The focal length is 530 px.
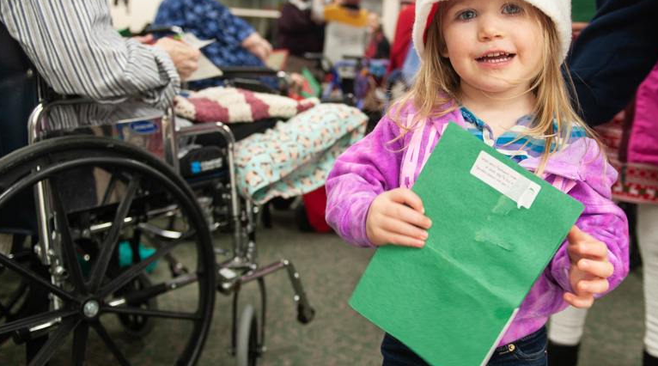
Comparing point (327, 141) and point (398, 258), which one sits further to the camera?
point (327, 141)

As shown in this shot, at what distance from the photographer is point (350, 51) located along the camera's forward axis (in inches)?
168

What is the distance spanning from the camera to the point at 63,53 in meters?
0.92

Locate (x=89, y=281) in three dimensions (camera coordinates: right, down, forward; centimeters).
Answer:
(-42, 17, 101)

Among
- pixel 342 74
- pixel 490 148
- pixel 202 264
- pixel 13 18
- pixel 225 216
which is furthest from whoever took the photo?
pixel 342 74

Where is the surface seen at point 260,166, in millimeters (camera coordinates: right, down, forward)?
(-161, -42, 1303)

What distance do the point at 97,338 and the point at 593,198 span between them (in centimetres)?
143

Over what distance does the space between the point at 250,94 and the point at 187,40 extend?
27 centimetres

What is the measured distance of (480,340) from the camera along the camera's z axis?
49cm

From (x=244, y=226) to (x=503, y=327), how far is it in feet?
3.20

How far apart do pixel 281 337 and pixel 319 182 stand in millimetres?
471

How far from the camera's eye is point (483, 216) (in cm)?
49

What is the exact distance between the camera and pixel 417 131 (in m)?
0.60

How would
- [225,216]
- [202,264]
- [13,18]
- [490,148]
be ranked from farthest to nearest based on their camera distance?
[225,216]
[202,264]
[13,18]
[490,148]

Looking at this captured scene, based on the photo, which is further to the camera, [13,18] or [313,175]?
[313,175]

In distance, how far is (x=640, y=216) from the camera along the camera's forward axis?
1.16 metres

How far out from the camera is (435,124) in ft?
1.97

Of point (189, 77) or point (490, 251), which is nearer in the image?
point (490, 251)

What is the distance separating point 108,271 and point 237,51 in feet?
3.97

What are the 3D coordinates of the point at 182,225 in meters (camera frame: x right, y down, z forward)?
(-0.59, 0.17, 2.25)

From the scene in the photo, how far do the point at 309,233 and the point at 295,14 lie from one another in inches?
82.3

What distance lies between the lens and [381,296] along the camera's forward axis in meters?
0.53

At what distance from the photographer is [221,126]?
1.23 metres
